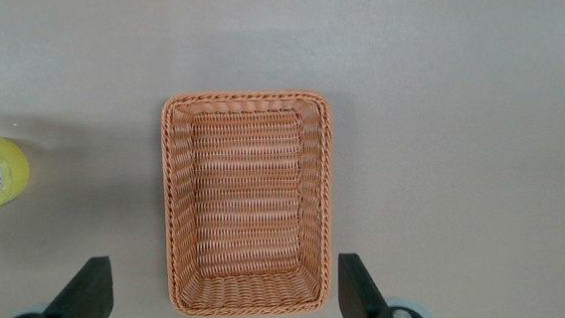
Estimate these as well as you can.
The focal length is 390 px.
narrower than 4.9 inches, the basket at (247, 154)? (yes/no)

no

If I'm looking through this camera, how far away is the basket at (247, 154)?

62 centimeters

